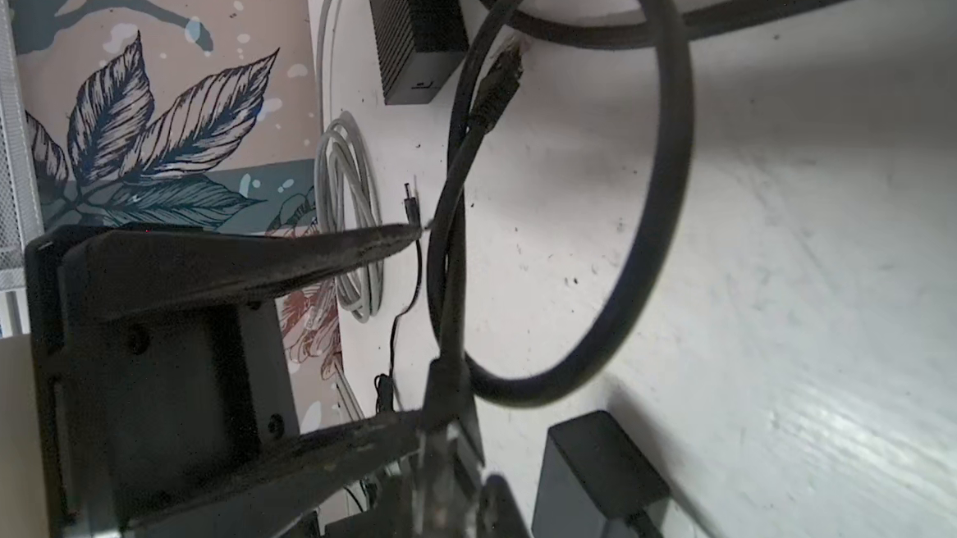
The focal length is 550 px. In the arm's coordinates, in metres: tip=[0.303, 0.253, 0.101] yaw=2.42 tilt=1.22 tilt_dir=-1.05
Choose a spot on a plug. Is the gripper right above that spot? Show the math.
Plug: at (441, 520)
Spot straight below the gripper: (447, 501)
Error right in the picture ≈ 0.000 m
Error up in the picture ≈ -0.003 m
Picture right, in the arm's axes = (cos(yaw), sin(yaw)) = (cos(2.42), sin(2.42)) = (-0.751, 0.661)
Picture up, in the arm's axes = (-sin(yaw), cos(yaw)) = (-0.661, -0.751)
Move = error right × picture right + error up × picture up = 0.000 × (-0.751, 0.661) + (-0.003) × (-0.661, -0.751) = (0.002, 0.002) m
New position = tip + move = (0.303, 0.253) + (0.002, 0.002) = (0.305, 0.255) m
Length of the move = √(0.002² + 0.002²) = 0.003 m
Lined up (within 0.02 m)? 0.003 < 0.02, so yes
